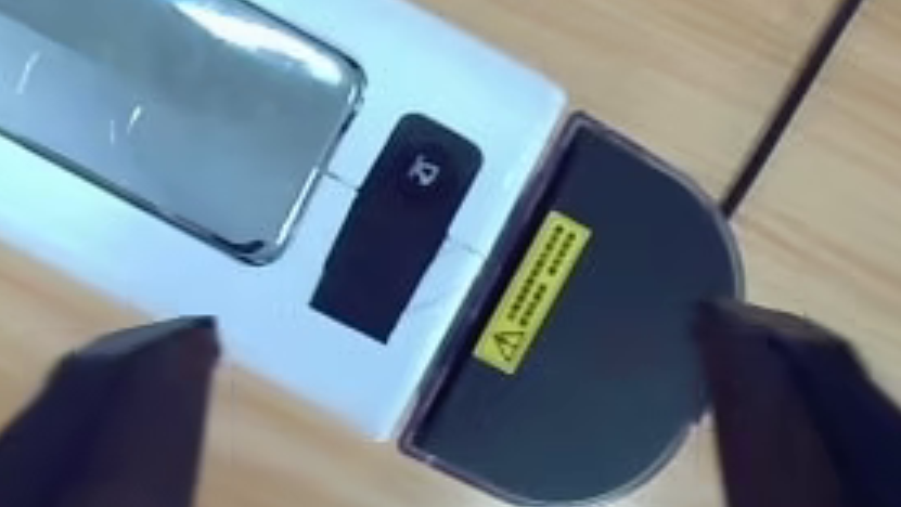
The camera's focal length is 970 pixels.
**Question:** How wide is the black button at (421, 180) from the gripper's point of view? In cm, please. Answer in JSON.
**Answer:** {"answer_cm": 2.0}

**Question:** Tell me the actual length of the black button at (421, 180). In cm, please. Answer in JSON.
**Answer:** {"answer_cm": 4.7}

**Question:** Let me know the depth of the black button at (421, 180). In cm, please. Answer in JSON.
**Answer:** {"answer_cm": 20.5}

